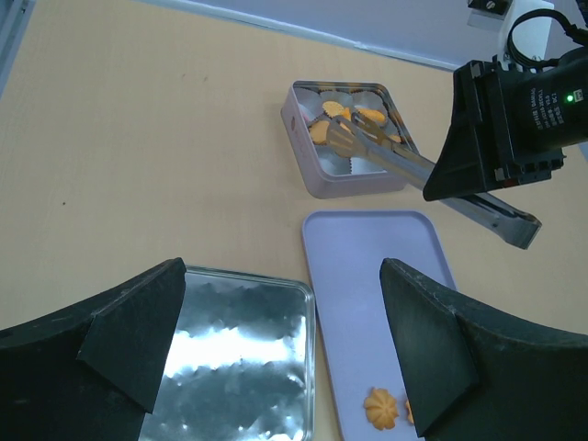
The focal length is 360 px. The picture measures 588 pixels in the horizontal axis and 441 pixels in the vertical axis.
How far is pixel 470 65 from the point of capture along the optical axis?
26.6 cm

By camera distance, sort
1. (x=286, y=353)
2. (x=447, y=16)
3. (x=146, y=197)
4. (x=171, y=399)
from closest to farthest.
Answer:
1. (x=171, y=399)
2. (x=286, y=353)
3. (x=146, y=197)
4. (x=447, y=16)

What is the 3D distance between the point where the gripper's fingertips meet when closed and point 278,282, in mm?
302

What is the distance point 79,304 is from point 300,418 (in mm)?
350

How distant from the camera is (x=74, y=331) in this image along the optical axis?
0.254ft

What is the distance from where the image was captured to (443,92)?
75.4cm

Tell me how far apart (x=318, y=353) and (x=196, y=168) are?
287mm

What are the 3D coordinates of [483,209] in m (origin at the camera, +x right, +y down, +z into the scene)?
(0.161, -0.014, 0.308)

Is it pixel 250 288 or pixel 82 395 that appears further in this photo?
pixel 250 288

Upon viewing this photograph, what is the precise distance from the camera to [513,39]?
0.27m

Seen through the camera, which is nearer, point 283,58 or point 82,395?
point 82,395

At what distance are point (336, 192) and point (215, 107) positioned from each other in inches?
8.92

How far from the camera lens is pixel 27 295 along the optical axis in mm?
360

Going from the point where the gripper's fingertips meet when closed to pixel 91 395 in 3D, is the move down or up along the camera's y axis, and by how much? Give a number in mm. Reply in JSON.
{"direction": "down", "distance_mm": 23}

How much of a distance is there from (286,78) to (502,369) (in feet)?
2.06

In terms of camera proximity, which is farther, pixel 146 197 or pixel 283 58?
pixel 283 58

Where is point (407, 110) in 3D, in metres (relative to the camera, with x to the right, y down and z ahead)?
(0.213, -0.220, 0.686)

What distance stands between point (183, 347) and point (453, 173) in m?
0.32

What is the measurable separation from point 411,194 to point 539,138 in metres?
0.34

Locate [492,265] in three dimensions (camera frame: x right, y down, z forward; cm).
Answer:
(31.4, 6.3, 57.0)

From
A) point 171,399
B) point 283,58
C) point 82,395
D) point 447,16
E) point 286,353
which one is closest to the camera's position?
point 82,395

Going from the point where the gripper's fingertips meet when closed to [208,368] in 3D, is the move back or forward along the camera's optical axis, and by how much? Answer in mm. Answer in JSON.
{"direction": "forward", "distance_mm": 230}

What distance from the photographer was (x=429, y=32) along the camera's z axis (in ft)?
2.47

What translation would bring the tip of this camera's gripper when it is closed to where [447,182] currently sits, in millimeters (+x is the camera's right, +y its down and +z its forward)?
(138, -54, 162)

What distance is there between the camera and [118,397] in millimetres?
95

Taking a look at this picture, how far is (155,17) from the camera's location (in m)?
0.60

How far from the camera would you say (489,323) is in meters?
0.08
